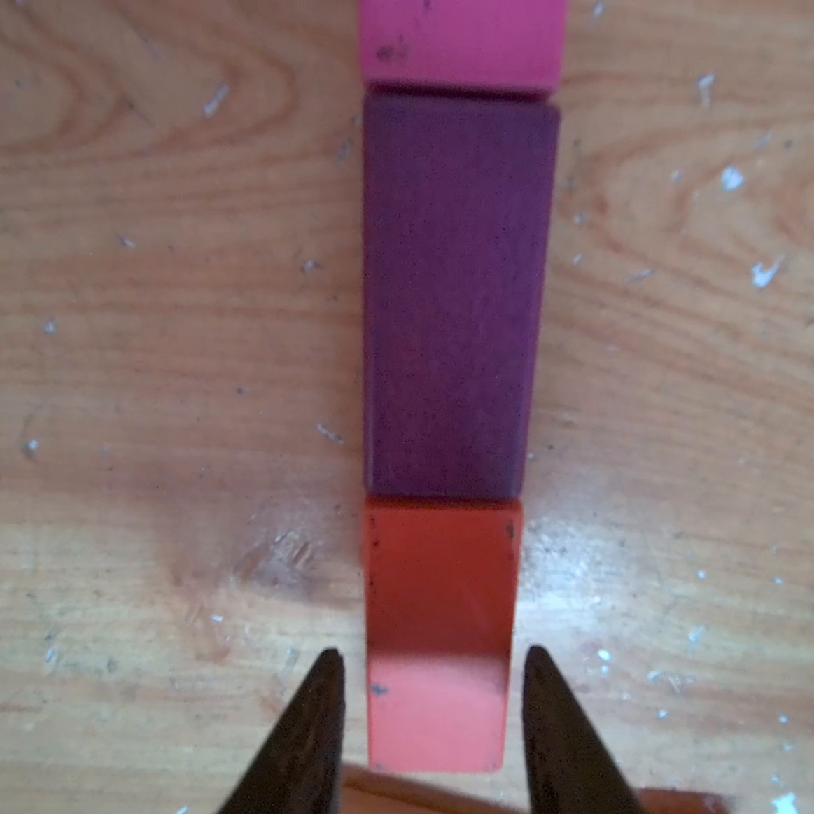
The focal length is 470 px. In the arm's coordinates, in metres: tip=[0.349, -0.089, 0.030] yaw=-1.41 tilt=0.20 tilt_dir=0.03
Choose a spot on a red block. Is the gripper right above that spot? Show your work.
Red block: pixel (435, 634)
Going straight down, the gripper lands at: (433, 671)
Offset right in the image ≈ 0.000 m
Offset up in the image ≈ 0.012 m
Image right, in the arm's axes = (cos(yaw), sin(yaw)) = (cos(-1.41), sin(-1.41)) = (0.160, -0.987)
Image up, in the arm's axes = (-sin(yaw), cos(yaw)) = (0.987, 0.160)
Move = offset right × image right + offset up × image up = 0.000 × (0.160, -0.987) + 0.012 × (0.987, 0.160) = (0.012, 0.002) m
Goal = tip + move = (0.349, -0.089) + (0.012, 0.002) = (0.361, -0.087) m
Length of the move = √(0.012² + 0.002²) = 0.012 m
Lined up (within 0.02 m)? 0.012 < 0.02, so yes
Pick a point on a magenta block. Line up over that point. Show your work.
Magenta block: pixel (462, 38)
Going straight down, the gripper lands at: (433, 671)
Offset right in the image ≈ 0.004 m
Offset up in the image ≈ 0.103 m
Image right, in the arm's axes = (cos(yaw), sin(yaw)) = (cos(-1.41), sin(-1.41)) = (0.160, -0.987)
Image up, in the arm's axes = (-sin(yaw), cos(yaw)) = (0.987, 0.160)
Move = offset right × image right + offset up × image up = 0.004 × (0.160, -0.987) + 0.103 × (0.987, 0.160) = (0.102, 0.013) m
Goal = tip + move = (0.349, -0.089) + (0.102, 0.013) = (0.451, -0.076) m
Length of the move = √(0.102² + 0.013²) = 0.103 m
Lined up already (within 0.02 m)? 0.103 ≥ 0.02, so no
